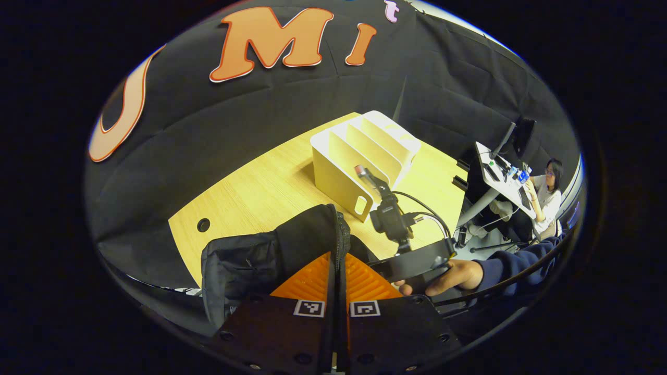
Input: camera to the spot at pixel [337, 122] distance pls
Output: 31.0 in
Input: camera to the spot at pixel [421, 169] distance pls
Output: 25.0 in
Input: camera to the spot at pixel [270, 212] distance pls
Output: 18.9 in
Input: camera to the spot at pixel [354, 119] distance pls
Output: 20.1 in
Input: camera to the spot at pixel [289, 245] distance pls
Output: 13.4 in
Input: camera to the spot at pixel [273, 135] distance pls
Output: 23.4 in
